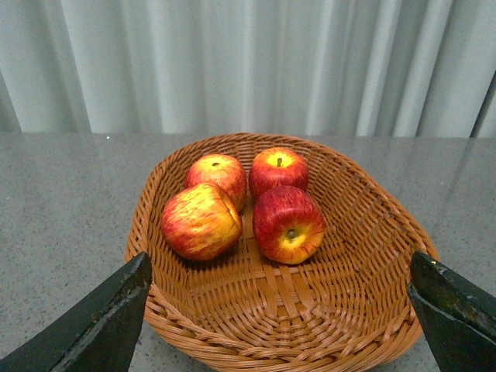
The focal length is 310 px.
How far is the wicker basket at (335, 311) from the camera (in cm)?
23.1
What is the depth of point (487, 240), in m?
0.346
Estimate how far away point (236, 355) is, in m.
0.158
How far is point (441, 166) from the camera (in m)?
0.516
